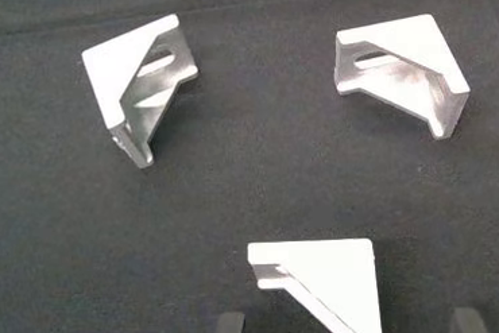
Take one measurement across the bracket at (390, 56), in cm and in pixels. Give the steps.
True size ≈ 5.4 cm
Opposite edges: (339, 32), (468, 93)
Apparent size = √((468 − 339)² + (93 − 32)²) = 143 px
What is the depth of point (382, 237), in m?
0.20
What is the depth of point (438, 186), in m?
0.21
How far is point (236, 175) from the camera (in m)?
0.22
